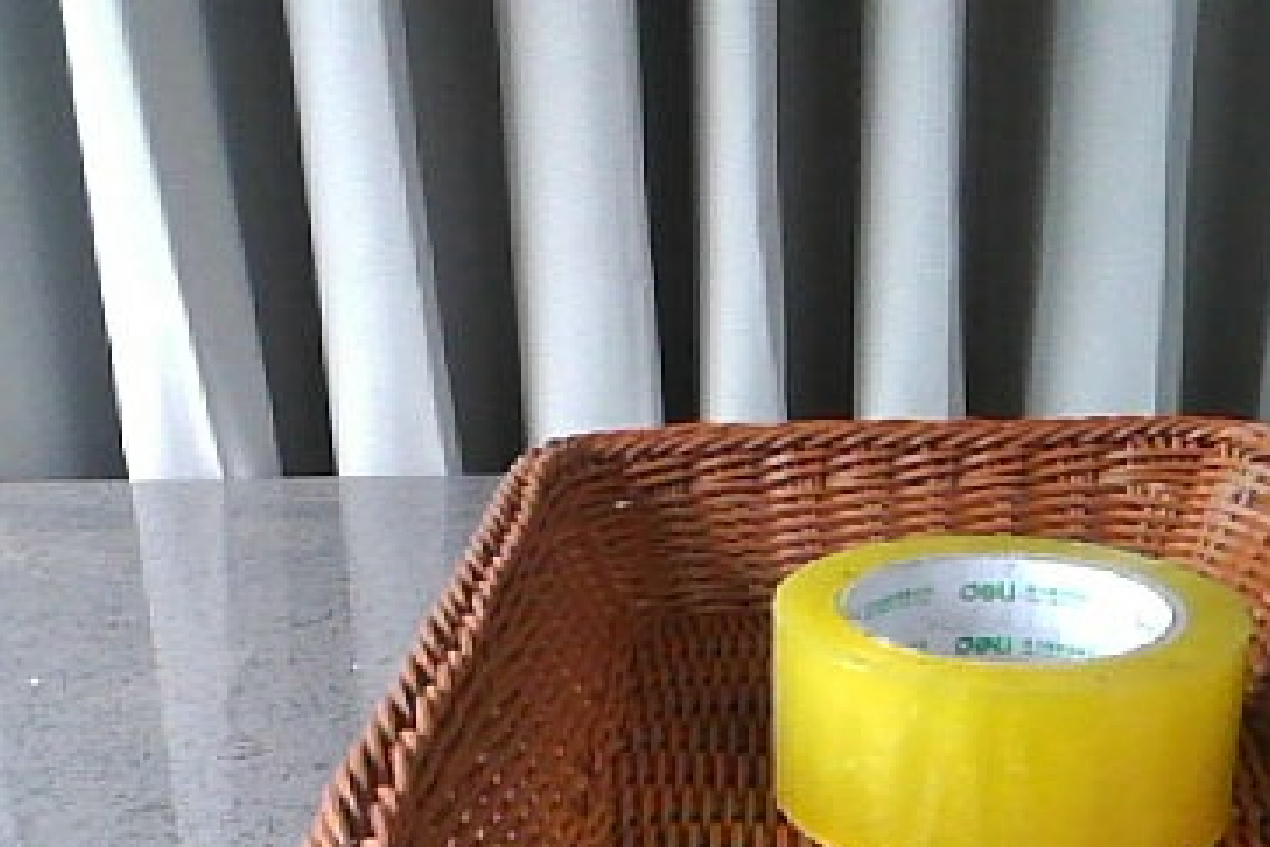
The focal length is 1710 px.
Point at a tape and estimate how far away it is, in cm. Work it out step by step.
Pixel: (1005, 708)
Edge pixels: (774, 713), (1240, 713)
Size in the image = 1240 - 774 = 466 px
Real size: about 10.5 cm
Depth = focal length * real size / size in the image = 1710 * 10.5 / 466 = 38.5 cm
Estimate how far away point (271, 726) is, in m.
0.505
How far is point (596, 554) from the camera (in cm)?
53.2
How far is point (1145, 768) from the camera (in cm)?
36.9
